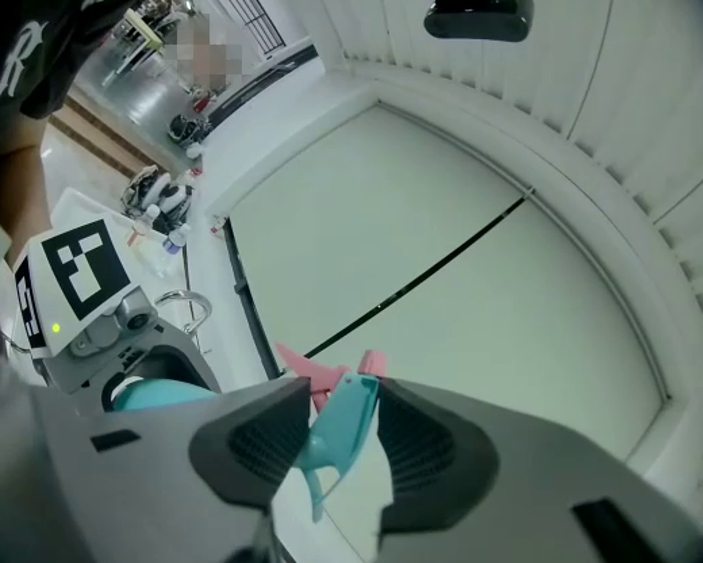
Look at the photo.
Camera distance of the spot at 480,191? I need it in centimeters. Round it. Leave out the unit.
116
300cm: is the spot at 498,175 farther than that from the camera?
no
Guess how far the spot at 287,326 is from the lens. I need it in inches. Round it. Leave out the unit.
51
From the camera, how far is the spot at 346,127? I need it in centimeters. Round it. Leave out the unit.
178
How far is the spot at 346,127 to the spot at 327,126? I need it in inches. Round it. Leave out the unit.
8
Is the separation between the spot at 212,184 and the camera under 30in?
no
